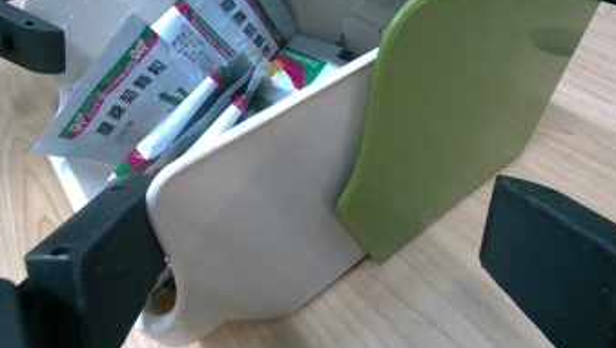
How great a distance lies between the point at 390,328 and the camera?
6.66 inches

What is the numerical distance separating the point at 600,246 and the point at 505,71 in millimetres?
101

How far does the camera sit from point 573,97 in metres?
0.275

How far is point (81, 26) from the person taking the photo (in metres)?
0.170

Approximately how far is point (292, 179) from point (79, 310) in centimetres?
5.5

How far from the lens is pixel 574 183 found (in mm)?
223

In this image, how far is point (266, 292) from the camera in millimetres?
149

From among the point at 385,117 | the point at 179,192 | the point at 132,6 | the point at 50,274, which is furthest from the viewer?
the point at 132,6

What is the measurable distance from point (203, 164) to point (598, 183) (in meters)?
0.229

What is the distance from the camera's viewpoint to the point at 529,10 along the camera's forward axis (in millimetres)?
135

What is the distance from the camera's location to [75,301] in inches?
2.34

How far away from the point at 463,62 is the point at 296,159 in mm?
68

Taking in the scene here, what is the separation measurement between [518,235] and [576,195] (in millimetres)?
161

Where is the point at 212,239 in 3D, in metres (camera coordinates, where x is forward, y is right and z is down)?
(0.095, -0.023, 0.016)

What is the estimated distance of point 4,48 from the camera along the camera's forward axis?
14.9cm

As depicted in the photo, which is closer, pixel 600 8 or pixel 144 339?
pixel 144 339

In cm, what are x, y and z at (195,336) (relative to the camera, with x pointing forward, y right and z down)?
(13.5, -3.9, 5.7)

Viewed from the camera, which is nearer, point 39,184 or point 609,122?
point 39,184

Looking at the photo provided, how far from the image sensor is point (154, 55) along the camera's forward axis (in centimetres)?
16.1

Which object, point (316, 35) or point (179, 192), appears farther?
point (316, 35)

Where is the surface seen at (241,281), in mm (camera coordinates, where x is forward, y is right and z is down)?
(122, -21, 34)

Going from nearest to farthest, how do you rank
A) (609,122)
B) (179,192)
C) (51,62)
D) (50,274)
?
(50,274), (179,192), (51,62), (609,122)

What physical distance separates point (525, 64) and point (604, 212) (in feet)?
0.334
